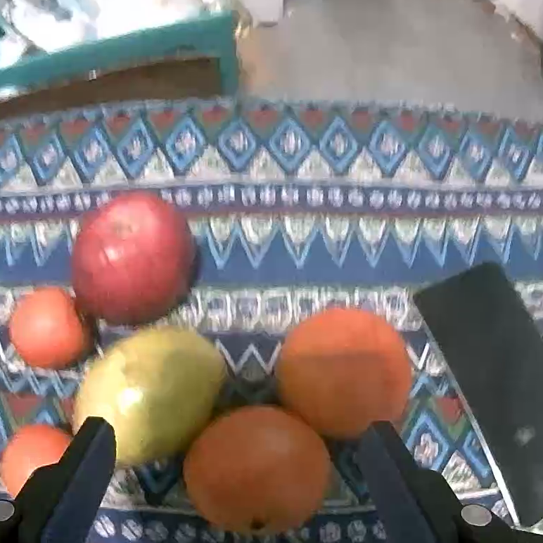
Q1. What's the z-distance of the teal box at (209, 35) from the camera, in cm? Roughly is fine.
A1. 43 centimeters

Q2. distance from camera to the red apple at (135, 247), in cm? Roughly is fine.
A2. 21 centimeters

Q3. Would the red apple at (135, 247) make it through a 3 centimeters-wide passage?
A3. Nope

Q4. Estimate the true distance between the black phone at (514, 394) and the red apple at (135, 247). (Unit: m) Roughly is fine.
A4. 0.23 meters

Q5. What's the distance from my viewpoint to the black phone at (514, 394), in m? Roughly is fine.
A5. 0.21 meters

